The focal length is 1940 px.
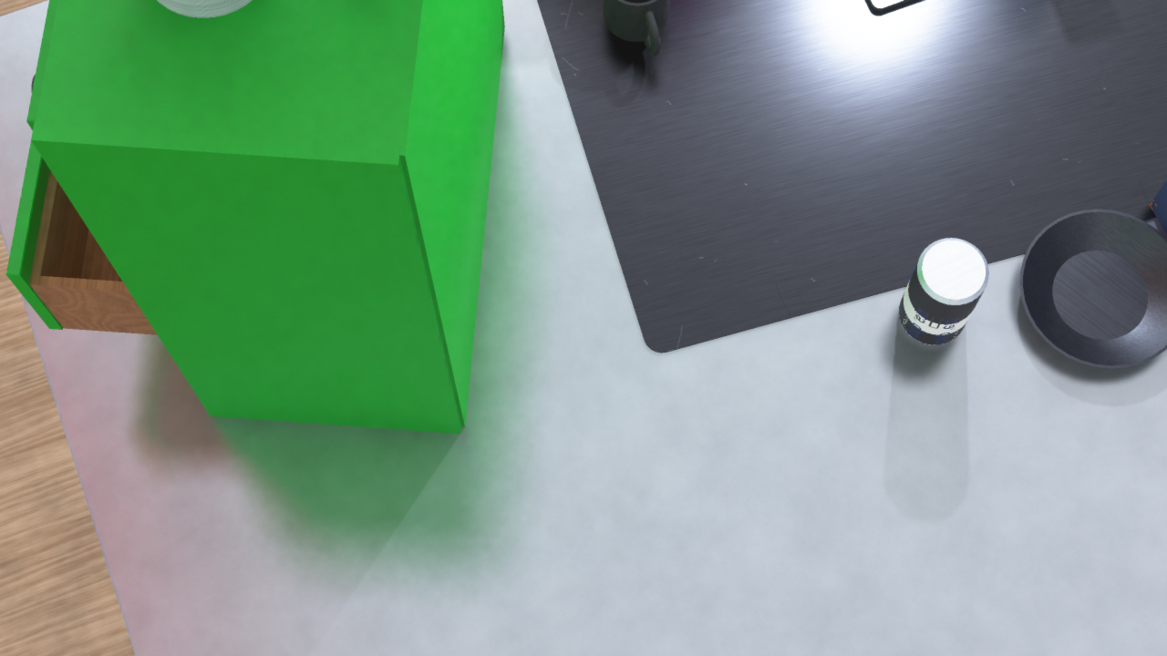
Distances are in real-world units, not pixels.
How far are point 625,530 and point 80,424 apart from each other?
53.3 centimetres

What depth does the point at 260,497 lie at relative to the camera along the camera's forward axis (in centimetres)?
183.3

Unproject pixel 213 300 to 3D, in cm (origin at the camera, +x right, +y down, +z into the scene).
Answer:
(-29.4, -2.2, 154.1)

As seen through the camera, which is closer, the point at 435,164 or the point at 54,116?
the point at 54,116

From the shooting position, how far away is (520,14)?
2002 millimetres

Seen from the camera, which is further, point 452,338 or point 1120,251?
point 1120,251

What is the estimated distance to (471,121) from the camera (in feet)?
5.605

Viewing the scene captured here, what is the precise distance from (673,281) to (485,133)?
0.769 feet

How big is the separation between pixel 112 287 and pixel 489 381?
16.07 inches

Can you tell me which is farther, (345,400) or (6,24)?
(6,24)

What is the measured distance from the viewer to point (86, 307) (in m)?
1.654

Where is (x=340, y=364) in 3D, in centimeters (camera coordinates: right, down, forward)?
(-21.0, 3.2, 167.6)

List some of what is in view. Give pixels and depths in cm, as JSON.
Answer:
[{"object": "plate", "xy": [1099, 288], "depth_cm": 189.5}, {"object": "mug", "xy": [637, 20], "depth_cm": 194.6}]

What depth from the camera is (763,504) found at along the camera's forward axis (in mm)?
1829

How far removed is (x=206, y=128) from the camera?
127.1 centimetres

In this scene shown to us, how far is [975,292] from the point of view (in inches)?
69.63

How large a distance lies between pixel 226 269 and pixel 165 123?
0.716 feet

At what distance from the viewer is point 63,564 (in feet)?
8.826
